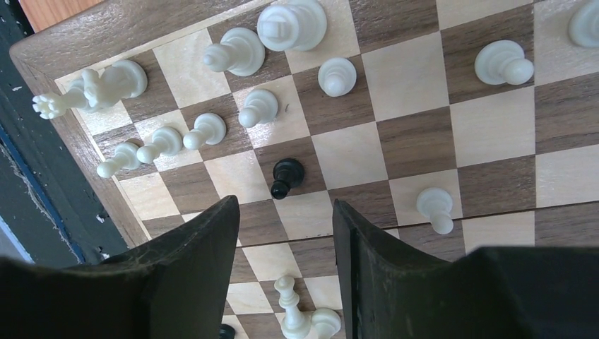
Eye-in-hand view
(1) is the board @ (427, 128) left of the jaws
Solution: no
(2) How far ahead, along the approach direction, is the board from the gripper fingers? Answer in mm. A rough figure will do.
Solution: 16 mm
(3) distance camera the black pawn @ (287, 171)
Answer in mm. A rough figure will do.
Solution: 147 mm
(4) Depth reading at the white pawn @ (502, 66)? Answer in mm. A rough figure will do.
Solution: 101 mm
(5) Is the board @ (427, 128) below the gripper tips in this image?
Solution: no
